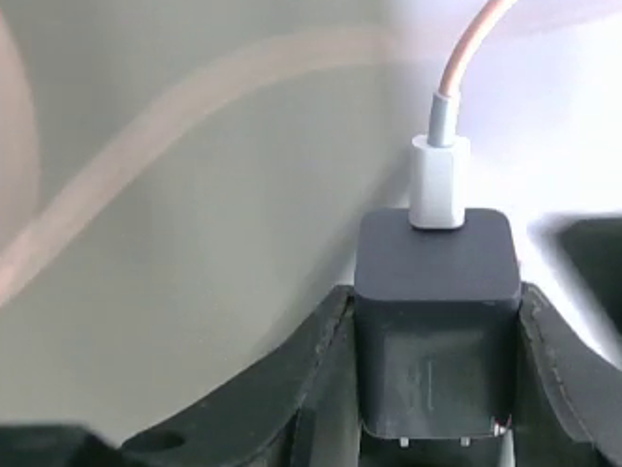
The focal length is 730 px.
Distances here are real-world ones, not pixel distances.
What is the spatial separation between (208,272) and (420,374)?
0.322m

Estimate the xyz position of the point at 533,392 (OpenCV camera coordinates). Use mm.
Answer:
(28, 20, 89)

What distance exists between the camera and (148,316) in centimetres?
39.3

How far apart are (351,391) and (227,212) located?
13.25 inches

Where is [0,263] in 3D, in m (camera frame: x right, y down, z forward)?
(-0.117, 0.011, 0.303)

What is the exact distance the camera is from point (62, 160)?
0.325m

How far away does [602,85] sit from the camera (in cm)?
60.3

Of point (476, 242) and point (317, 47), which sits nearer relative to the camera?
point (476, 242)

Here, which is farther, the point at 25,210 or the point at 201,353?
the point at 201,353

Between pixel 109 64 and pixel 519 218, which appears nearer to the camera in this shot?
pixel 109 64

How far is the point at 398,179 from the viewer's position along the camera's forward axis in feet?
2.418

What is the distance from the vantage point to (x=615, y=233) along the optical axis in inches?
11.26

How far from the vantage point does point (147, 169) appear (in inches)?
14.82

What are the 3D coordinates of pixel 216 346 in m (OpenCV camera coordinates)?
(-0.055, 0.067, 0.457)

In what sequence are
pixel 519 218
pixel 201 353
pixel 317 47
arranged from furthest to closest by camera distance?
1. pixel 519 218
2. pixel 317 47
3. pixel 201 353

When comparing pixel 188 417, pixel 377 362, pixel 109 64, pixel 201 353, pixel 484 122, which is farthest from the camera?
pixel 484 122

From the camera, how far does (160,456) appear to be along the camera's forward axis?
0.229 ft

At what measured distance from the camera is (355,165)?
629mm

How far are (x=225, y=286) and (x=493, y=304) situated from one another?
0.350 m

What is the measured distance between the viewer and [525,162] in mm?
682

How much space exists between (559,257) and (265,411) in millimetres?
226

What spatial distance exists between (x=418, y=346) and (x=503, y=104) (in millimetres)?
573

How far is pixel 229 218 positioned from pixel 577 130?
0.354 meters
